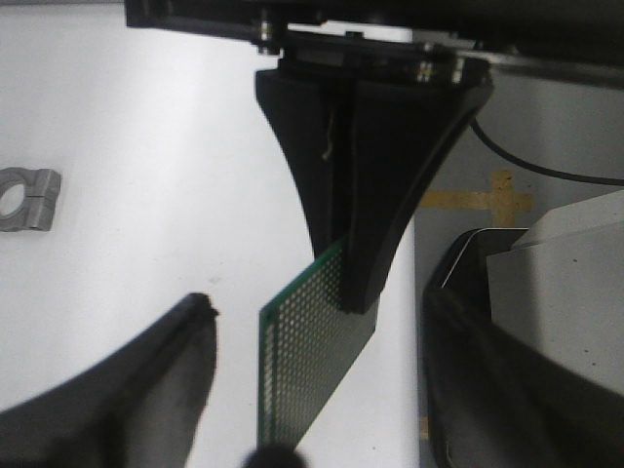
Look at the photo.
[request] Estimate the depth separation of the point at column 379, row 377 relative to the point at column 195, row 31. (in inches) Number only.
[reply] 4.6
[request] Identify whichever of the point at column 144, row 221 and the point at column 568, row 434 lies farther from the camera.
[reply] point at column 144, row 221
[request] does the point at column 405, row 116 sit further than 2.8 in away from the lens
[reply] yes
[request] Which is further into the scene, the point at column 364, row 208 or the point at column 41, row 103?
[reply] point at column 41, row 103
